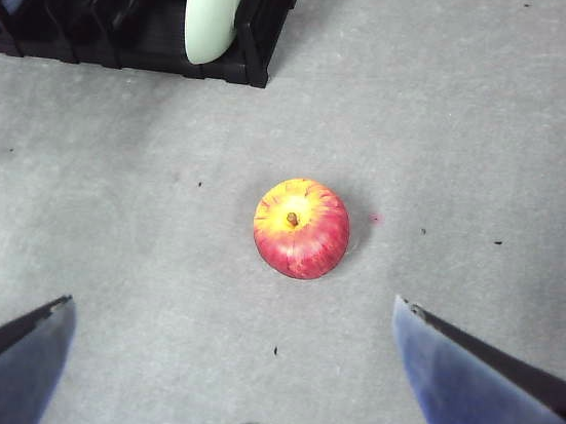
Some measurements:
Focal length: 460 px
- the apple depth value: 12.7 in
- width across the apple: 2.7 in
